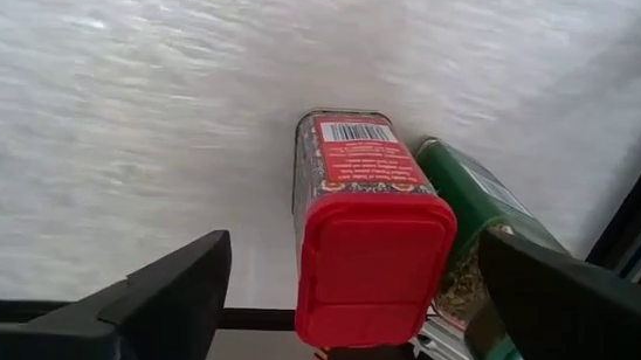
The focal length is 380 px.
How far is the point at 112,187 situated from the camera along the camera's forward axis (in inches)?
7.31

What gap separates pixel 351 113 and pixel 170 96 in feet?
0.264

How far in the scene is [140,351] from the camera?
63 millimetres

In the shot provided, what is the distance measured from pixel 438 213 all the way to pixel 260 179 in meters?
0.108

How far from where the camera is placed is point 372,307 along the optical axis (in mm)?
117

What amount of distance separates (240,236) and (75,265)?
0.092 m

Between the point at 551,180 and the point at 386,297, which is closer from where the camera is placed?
the point at 386,297

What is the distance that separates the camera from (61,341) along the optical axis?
4.6 centimetres

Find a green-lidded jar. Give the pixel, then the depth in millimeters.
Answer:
(476, 233), 116 millimeters

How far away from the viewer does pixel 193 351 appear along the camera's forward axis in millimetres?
83

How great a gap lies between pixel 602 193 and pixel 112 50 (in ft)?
0.869

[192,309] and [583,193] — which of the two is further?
[583,193]

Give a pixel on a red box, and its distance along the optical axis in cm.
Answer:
(367,239), 10.3 cm

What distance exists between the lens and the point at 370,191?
0.107 meters

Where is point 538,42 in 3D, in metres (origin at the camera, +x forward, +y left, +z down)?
(0.170, -0.099, -0.062)

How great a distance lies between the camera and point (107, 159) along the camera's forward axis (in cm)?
17.8

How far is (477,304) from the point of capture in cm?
11.1

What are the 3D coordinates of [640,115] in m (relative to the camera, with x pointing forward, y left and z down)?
(0.195, -0.168, -0.034)

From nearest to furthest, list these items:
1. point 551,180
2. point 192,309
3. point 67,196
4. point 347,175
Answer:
point 192,309 → point 347,175 → point 67,196 → point 551,180
